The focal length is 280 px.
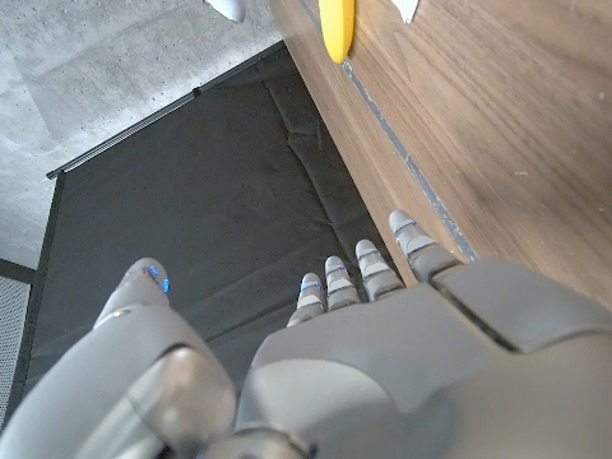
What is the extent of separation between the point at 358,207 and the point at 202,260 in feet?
1.171

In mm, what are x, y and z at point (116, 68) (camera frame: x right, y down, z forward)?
(-584, -455, 871)

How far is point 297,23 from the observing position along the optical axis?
58.3 centimetres

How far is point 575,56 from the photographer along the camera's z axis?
0.381 feet

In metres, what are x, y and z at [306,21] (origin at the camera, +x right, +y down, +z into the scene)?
(0.000, -0.336, 0.509)

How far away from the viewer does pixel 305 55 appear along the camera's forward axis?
62.6cm

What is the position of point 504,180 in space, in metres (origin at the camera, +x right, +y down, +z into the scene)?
(0.121, -0.027, 0.177)

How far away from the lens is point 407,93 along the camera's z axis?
25.3cm

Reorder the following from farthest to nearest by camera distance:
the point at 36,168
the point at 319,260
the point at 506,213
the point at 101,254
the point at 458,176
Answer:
the point at 36,168 → the point at 101,254 → the point at 319,260 → the point at 458,176 → the point at 506,213

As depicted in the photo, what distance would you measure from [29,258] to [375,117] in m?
1.548

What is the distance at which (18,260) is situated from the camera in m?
1.205

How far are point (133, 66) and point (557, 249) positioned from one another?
1.098 m

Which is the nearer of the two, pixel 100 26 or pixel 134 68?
pixel 100 26

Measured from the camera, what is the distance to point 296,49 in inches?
27.38

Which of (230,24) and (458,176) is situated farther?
(230,24)

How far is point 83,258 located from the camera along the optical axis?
0.730 meters

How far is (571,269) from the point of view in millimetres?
152

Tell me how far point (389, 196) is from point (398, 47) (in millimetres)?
195

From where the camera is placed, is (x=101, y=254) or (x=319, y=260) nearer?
(x=319, y=260)

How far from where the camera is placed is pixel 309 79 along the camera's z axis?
0.684 m

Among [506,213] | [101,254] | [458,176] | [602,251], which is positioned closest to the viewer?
[602,251]

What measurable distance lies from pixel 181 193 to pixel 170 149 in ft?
0.608

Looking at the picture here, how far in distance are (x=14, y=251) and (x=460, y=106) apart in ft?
5.443
